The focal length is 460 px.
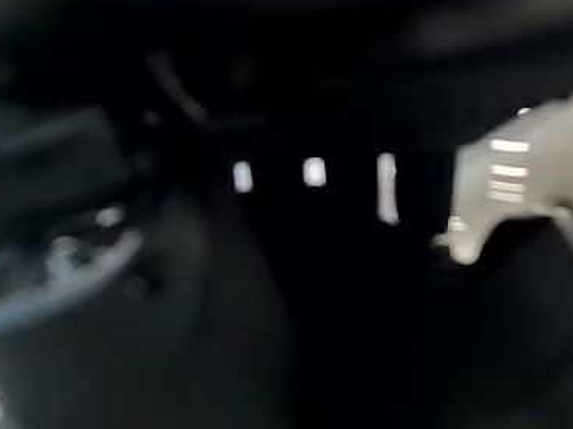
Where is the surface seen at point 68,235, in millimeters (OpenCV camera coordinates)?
(-29, 3, 67)

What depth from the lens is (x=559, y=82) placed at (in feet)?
0.200

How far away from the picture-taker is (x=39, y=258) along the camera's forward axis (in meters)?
0.068

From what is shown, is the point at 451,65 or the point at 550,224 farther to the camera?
the point at 550,224

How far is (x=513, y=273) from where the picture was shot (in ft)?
0.240

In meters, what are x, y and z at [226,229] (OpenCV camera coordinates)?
(-0.008, 0.002, 0.069)

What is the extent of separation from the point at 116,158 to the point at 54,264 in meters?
0.016

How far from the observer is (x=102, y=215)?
0.067 m

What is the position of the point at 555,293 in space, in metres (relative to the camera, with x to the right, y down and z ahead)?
(0.044, 0.013, 0.072)

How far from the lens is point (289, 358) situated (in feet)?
0.239

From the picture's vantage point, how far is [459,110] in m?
0.065

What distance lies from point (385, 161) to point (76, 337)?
6.4cm

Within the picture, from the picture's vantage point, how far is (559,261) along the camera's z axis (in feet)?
0.247

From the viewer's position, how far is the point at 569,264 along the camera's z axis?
7.5cm

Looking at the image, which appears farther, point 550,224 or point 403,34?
point 550,224

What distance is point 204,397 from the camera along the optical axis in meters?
0.067

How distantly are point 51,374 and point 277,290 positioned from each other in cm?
3.1

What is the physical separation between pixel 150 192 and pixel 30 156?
15 millimetres

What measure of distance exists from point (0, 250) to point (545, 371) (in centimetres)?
8.0
